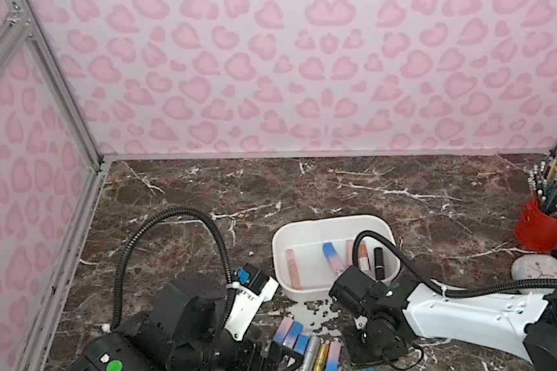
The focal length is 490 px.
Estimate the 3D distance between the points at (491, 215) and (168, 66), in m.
0.804
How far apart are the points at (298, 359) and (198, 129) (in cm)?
72.7
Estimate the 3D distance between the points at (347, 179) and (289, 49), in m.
0.340
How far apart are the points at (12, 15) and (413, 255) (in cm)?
92.7
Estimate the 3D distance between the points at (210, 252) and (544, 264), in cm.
70.1
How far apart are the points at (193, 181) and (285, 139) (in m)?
0.252
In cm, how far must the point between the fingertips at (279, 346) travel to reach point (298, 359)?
5.2
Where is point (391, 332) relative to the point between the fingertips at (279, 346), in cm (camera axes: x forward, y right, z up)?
-4.3, 15.4, 3.3
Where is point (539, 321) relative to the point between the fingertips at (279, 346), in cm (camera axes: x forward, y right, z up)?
-20.0, 27.8, 8.8
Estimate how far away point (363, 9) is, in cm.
98.4
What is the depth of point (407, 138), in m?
1.253
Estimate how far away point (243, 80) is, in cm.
111.6
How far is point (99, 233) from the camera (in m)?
1.100
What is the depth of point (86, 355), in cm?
49.6
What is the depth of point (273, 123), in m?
1.201
